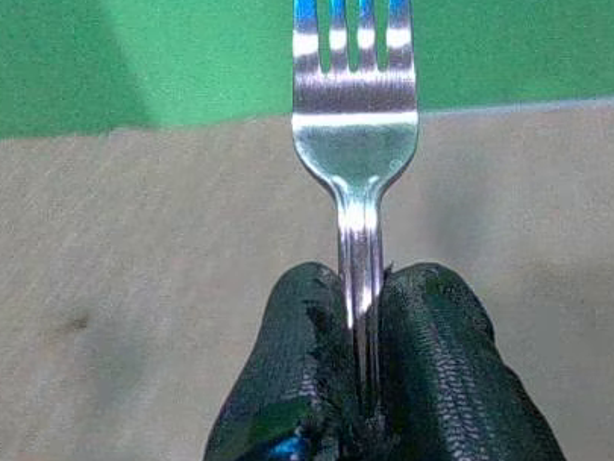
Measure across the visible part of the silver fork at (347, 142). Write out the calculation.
Actual size: about 2.2 cm
Opposite edges: (294, 142), (416, 142)
Size in pixels = 416 - 294 = 122 px
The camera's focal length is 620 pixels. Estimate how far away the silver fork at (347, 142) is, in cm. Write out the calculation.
Distance = focal length * actual size / size in pixels = 620 * 2.2 / 122 = 11.2 cm
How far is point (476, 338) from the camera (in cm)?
7.4
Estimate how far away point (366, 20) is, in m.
0.12
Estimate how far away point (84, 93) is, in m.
0.37
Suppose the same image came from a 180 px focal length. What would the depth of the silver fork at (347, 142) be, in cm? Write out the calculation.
Distance = focal length * actual size / size in pixels = 180 * 2.2 / 122 = 3.2 cm
